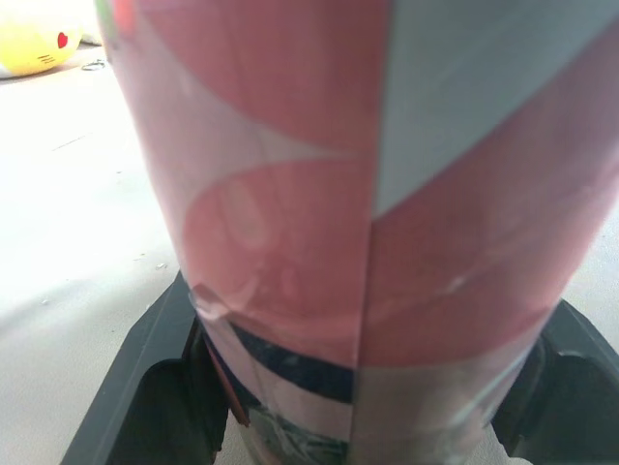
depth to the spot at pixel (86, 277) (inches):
5
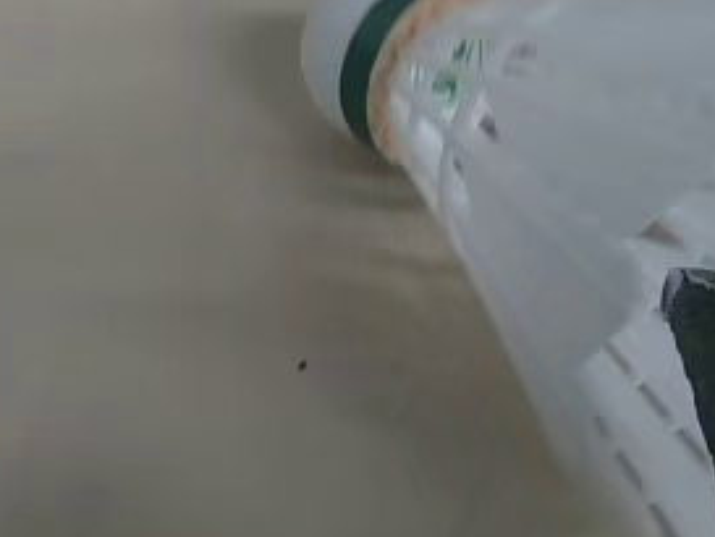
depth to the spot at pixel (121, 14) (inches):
6
